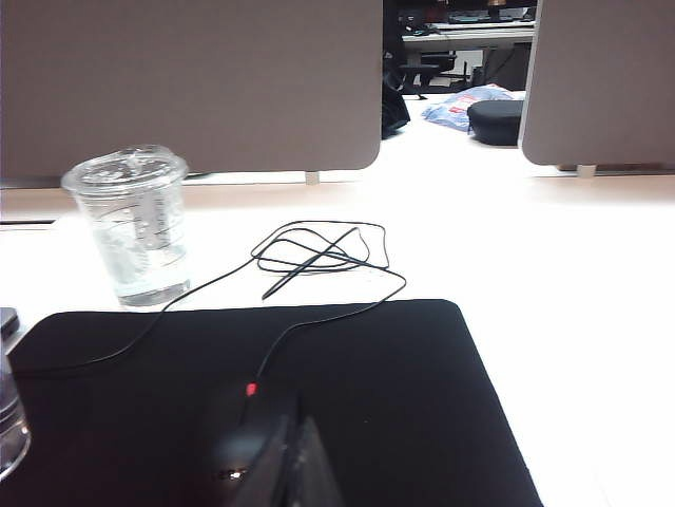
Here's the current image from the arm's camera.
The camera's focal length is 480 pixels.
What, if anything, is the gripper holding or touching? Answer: Nothing that can be clearly seen.
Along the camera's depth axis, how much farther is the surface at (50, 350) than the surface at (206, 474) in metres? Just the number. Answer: 0.114
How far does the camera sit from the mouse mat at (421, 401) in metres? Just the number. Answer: 0.318
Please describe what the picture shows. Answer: The picture shows a white desk with a black mat, a tangled thin black cable and a clear lidded cup, with grey divider panels behind them and another work area in the background.
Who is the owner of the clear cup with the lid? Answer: The photo does not show who owns the cup, so I cannot tell.
